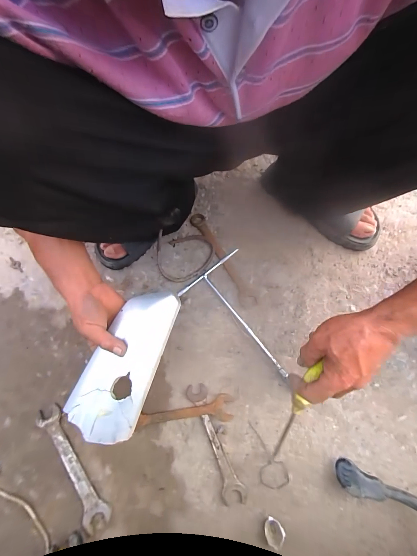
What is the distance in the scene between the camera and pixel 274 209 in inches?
23.22

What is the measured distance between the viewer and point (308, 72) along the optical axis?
0.712 ft

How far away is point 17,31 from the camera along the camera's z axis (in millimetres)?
147

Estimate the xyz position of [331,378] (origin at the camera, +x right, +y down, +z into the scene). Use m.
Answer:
(0.143, 0.117, 0.285)

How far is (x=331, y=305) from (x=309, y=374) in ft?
0.704

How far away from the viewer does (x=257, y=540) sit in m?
0.381

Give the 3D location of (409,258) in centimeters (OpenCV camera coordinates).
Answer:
(43.3, -4.2, 53.1)

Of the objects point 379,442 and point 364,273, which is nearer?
point 379,442

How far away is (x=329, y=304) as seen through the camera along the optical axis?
50.6cm

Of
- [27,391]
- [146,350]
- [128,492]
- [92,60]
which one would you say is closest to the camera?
[92,60]

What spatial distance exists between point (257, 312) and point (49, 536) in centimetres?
51.0

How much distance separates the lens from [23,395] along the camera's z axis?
47.2cm

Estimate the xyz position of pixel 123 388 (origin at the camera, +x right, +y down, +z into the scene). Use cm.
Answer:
(-12.3, 16.0, 35.7)

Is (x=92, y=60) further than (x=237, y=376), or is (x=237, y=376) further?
(x=237, y=376)

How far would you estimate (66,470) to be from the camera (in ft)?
1.387

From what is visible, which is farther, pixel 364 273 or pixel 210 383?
pixel 364 273

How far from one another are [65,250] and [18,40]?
10.18 inches

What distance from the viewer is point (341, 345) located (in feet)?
0.903

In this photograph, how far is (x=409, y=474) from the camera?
0.407 m

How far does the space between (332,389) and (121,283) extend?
0.433 m

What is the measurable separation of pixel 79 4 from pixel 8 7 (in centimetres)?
4.3

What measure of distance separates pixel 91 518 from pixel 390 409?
54.1cm

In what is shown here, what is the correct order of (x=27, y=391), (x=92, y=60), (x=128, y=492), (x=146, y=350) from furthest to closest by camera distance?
(x=27, y=391) > (x=128, y=492) > (x=146, y=350) > (x=92, y=60)
